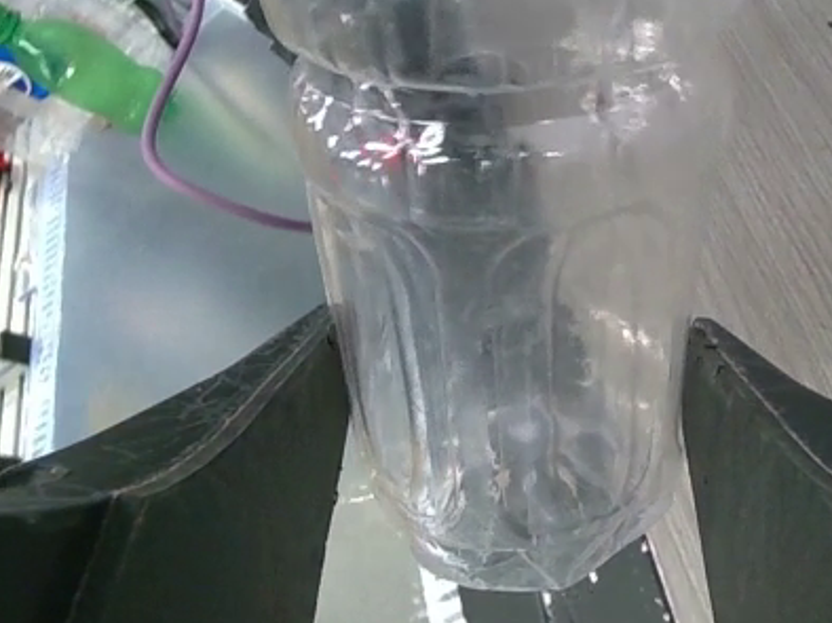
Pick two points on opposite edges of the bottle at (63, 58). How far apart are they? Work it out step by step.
Actual size ~ 6.1 cm
Edges: (46, 90), (82, 25)
Size in pixels = sqrt((82 - 46)**2 + (90 - 25)**2) = 74 px
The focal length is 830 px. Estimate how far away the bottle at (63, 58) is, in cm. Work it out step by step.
Depth = focal length * actual size / size in pixels = 830 * 6.1 / 74 = 68.4 cm
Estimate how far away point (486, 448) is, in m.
0.131
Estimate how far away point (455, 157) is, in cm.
11.1
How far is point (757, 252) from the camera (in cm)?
40.1
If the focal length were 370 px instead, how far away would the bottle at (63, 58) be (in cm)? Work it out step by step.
Depth = focal length * actual size / size in pixels = 370 * 6.1 / 74 = 30.5 cm
